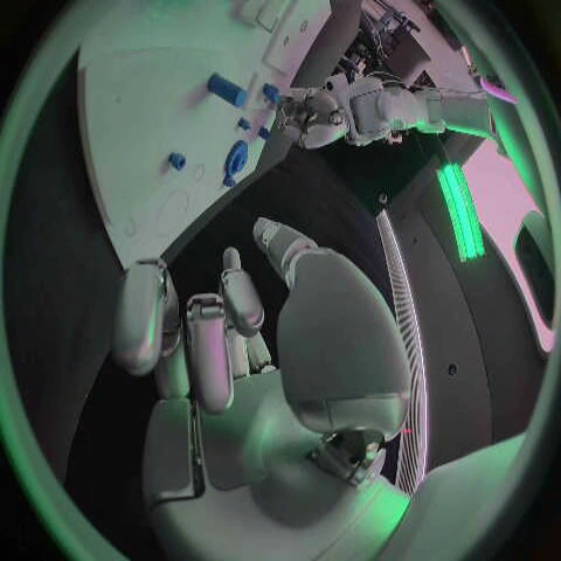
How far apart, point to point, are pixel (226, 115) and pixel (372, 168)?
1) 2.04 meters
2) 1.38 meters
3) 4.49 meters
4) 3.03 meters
4
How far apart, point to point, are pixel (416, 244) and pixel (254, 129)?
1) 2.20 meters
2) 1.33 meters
1
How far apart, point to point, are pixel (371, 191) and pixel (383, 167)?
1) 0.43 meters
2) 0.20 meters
1
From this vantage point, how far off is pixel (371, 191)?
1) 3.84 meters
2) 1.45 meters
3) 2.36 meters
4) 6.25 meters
3
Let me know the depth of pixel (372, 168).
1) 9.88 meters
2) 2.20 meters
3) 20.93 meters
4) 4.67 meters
2
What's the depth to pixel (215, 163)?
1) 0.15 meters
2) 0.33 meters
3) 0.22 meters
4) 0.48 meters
3
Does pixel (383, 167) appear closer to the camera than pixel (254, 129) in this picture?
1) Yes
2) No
2
